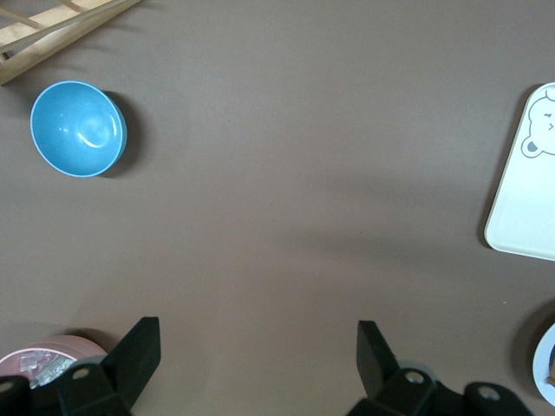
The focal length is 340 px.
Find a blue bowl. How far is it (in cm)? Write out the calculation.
Pixel: (78, 125)
Edges: (46, 159), (107, 98)
Size in pixels = √((107 - 46)² + (159 - 98)²) = 86 px
True size ≈ 12.8 cm
Depth = focal length · true size / size in pixels = 340 · 12.8 / 86 = 50.6 cm
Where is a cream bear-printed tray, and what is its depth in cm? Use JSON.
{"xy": [521, 221], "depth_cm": 54.5}
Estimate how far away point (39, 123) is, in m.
0.480
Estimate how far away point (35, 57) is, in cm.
49.8
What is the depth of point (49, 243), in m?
0.571
